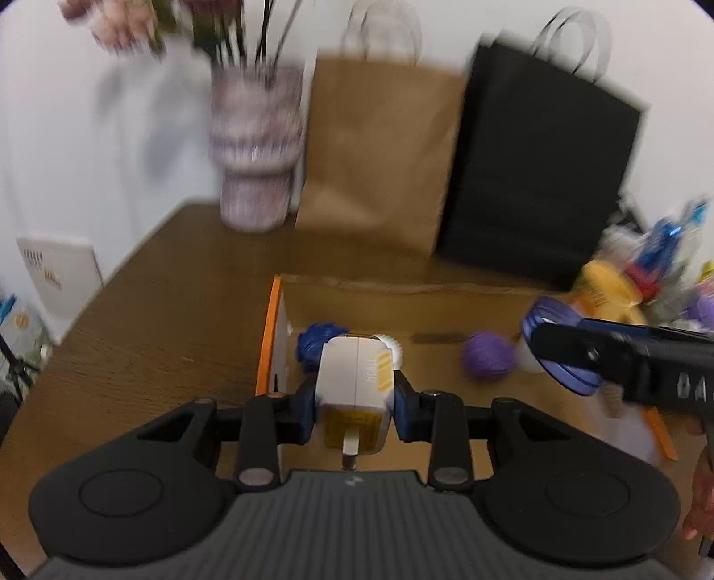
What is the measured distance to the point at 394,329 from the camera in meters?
0.329

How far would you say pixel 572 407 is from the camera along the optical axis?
28.8 centimetres

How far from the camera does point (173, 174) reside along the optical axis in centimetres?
52.1

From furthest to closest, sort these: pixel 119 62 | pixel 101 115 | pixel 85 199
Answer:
pixel 85 199 > pixel 101 115 > pixel 119 62

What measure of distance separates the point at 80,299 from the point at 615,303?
1230 millimetres

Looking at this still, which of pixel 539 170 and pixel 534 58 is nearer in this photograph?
pixel 534 58

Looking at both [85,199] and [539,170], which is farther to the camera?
[85,199]

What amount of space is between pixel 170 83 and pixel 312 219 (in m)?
0.356

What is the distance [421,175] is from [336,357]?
1.158 feet

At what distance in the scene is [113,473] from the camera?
0.160ft

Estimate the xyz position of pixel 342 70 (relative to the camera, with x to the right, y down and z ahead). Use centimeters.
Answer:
(-1.9, -30.5, 37.1)

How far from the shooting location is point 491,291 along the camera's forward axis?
311mm

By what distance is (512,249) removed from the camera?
0.441m

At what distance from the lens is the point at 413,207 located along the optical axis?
44.7cm

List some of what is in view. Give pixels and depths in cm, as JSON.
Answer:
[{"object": "brown paper bag", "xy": [379, 152], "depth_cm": 41.9}, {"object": "black paper bag", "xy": [540, 170], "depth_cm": 36.7}, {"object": "wooden table", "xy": [156, 312], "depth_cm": 31.4}]

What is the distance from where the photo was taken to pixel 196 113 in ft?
1.475

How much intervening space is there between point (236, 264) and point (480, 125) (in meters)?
0.348

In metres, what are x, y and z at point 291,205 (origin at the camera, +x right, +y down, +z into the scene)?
(-0.102, -0.148, 0.509)
